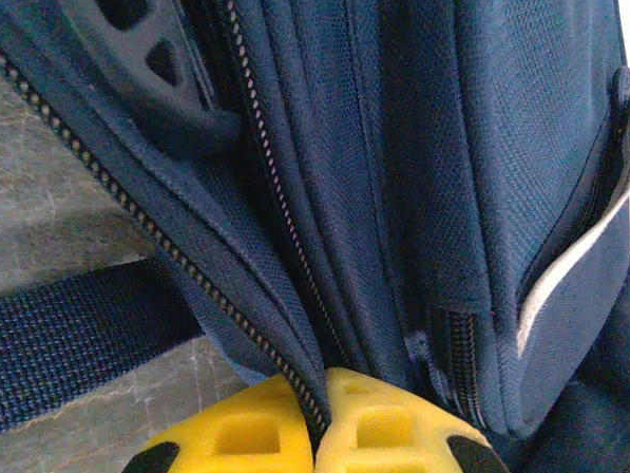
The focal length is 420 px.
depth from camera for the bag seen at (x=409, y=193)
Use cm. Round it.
9
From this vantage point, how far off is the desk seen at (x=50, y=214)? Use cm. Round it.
9
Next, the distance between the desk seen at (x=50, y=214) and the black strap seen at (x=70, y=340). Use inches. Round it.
1
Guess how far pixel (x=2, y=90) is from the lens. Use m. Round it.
0.09
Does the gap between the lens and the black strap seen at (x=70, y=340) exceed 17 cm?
No.
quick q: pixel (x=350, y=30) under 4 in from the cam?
Yes.
